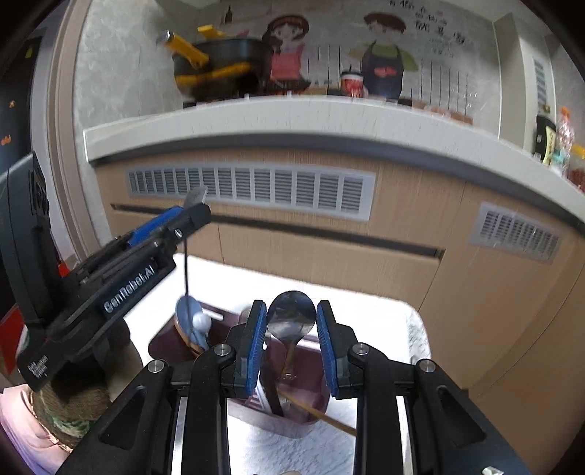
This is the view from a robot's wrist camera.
The camera is separated from the point at x=243, y=331 by 92 millimetres.
The estimated depth of the point at x=437, y=303 from the camera is 386 millimetres.
Behind the point at x=129, y=396, at a greater camera distance, sits the point at x=146, y=186, by 409 millimetres.
From where the picture was taken, the point at x=211, y=248 is about 489 millimetres away.
The distance between the lens and the point at x=118, y=117 is 506 millimetres.
The point at x=456, y=263 lies at roughly 333 millimetres from the camera.
